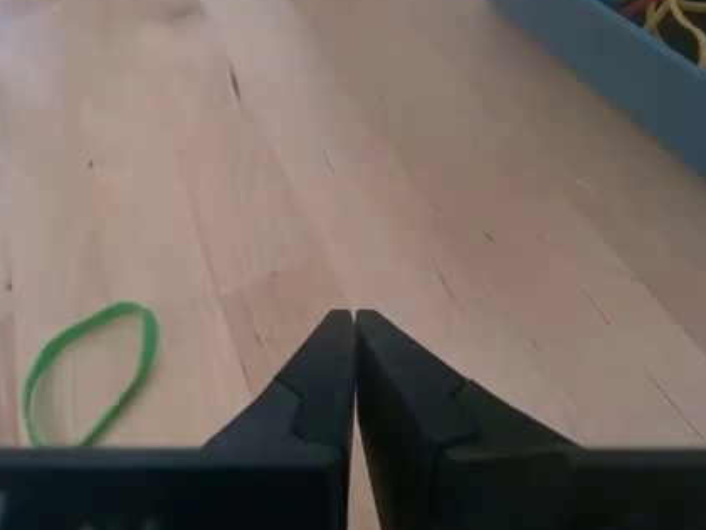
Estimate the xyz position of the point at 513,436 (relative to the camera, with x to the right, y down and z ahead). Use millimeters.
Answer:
(18, 19, 62)

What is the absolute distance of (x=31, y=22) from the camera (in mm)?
372

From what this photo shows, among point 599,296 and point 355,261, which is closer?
point 599,296

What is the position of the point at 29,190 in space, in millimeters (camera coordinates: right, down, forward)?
(-174, -40, 278)

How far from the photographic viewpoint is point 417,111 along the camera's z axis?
0.837 feet

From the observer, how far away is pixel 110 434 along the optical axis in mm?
199

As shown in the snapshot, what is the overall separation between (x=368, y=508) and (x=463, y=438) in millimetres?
124

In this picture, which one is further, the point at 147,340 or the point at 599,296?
the point at 147,340

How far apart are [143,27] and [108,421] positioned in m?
0.256

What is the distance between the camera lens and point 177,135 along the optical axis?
0.278 meters

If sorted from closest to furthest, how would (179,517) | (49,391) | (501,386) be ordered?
(179,517) < (501,386) < (49,391)

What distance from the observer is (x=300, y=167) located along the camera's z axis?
0.824ft

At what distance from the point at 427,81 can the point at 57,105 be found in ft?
0.721

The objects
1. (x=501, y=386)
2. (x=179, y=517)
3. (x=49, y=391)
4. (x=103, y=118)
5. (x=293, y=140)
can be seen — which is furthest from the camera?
(x=103, y=118)

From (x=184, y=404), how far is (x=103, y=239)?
3.88 inches

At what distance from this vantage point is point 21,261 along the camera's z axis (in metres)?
0.253

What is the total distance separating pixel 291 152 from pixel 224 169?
0.034 metres

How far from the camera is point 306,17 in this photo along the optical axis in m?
0.310

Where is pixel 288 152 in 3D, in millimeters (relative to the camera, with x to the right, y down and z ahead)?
(-31, -54, 258)

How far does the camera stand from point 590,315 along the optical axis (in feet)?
0.632

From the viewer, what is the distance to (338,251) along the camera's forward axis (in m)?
0.224

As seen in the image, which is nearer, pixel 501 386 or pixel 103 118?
pixel 501 386

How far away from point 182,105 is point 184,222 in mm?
83
